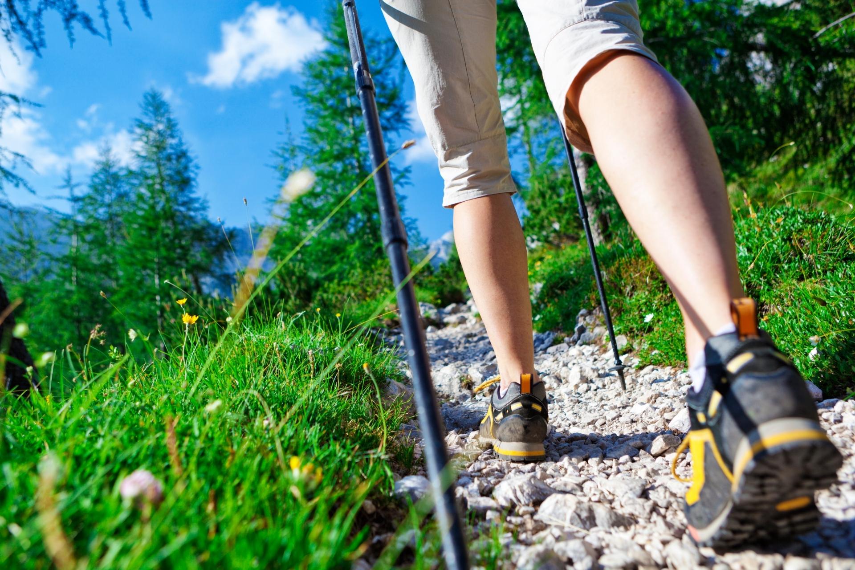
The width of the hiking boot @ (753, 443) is 10 cm.
